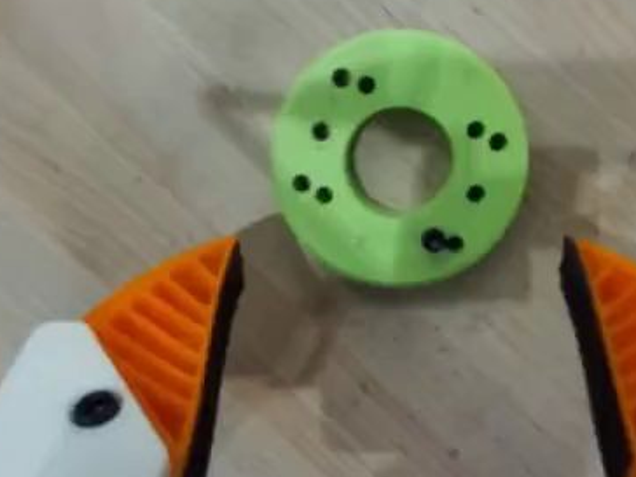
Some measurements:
In the real scene, the point at <631, 35> and the point at <275, 35> are separated by 13.3 cm, point to point.
The point at <519, 460> appears at a camera distance of 24.9 cm.
The estimated depth of the point at <264, 180> from the camera is 25.0 cm.
The distance separating the point at <200, 44> and the point at <264, 180> is roughly 5.6 cm.
The straight-line distance between the point at <519, 241> and the point at <413, 89> is 7.2 cm.
Looking through the camera, the point at <413, 89> is about 22.0 cm away.
The point at <275, 35> has a depth from the camera of 24.4 cm.
